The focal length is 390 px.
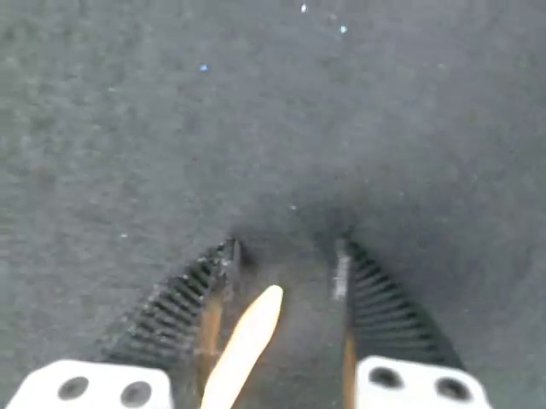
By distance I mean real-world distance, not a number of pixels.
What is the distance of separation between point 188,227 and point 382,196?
0.192 ft

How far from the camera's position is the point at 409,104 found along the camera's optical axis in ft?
0.339

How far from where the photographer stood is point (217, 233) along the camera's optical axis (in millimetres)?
117

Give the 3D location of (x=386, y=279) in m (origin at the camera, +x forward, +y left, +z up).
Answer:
(0.105, -0.032, -0.022)

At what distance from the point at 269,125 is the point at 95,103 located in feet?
0.152

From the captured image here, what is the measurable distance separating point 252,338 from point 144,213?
52 mm

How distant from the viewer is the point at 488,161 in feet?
0.359

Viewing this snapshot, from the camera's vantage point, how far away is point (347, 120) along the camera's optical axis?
0.344 ft

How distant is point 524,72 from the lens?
0.330 ft

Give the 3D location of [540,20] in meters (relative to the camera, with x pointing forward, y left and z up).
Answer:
(0.096, -0.068, 0.045)

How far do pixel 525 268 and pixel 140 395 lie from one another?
11.7 centimetres

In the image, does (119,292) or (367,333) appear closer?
(367,333)

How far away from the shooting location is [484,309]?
0.421 ft

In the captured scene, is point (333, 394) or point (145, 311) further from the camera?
point (333, 394)

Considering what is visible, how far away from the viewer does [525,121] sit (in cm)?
10.5

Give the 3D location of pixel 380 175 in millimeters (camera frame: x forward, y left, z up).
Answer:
(111, -32, 7)

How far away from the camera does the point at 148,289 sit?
125mm

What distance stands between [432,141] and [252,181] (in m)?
0.051

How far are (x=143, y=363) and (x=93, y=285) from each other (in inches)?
2.04

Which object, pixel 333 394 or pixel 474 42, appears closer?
pixel 474 42

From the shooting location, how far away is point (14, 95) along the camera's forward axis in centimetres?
10.2
